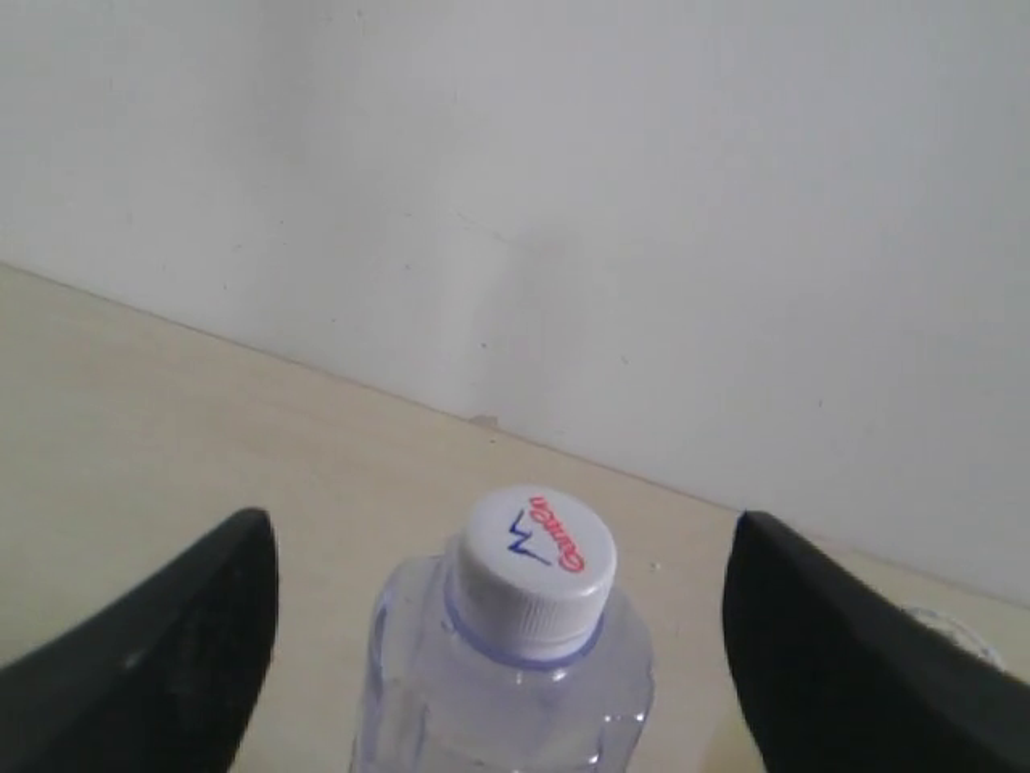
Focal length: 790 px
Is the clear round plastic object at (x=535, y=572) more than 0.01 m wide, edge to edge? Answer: Yep.
